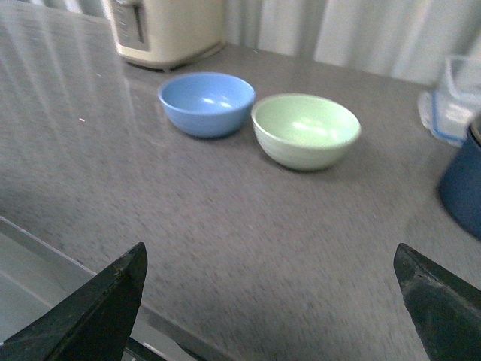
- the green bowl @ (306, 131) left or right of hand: right
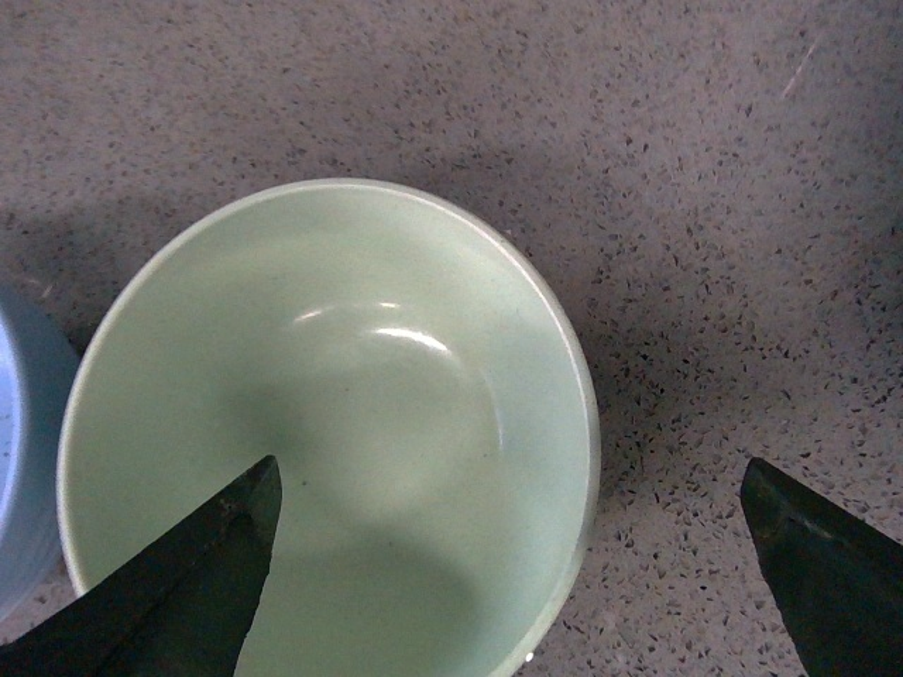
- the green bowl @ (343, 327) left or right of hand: left
